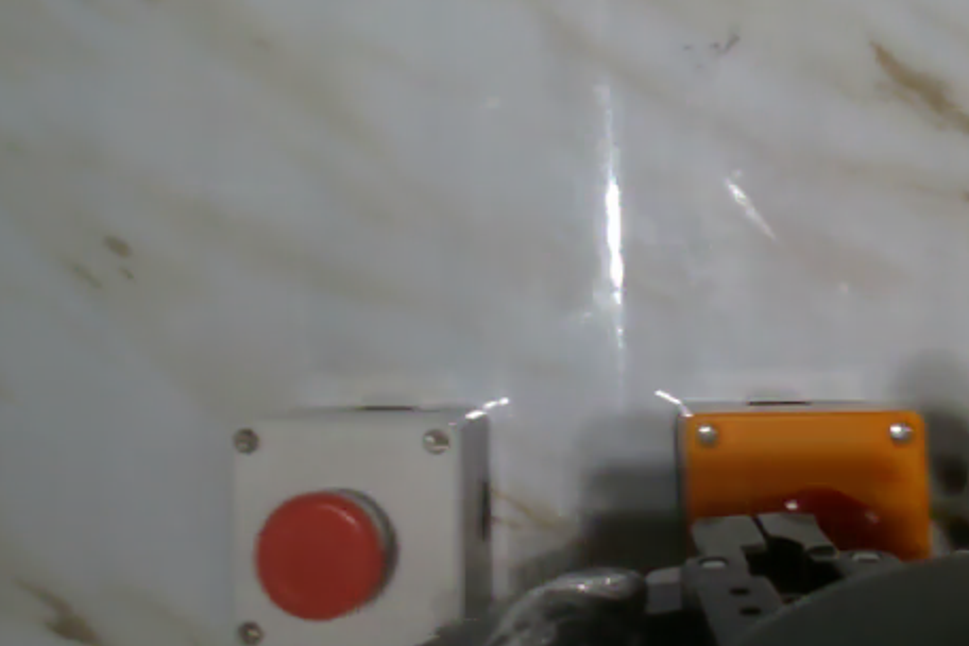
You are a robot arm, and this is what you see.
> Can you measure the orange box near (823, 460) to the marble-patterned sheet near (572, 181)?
about 14 centimeters
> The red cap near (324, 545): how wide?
about 4 centimeters
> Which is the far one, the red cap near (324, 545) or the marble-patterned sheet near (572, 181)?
the marble-patterned sheet
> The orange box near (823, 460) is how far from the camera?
about 29 centimeters
